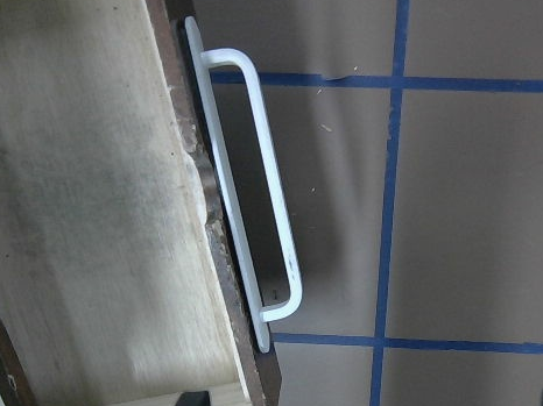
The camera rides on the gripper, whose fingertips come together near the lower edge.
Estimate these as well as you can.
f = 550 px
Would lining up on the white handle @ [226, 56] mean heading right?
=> No
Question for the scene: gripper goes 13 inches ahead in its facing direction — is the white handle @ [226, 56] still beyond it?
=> No
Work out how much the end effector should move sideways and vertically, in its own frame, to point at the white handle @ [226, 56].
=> 3.1 inches left, 5.0 inches up
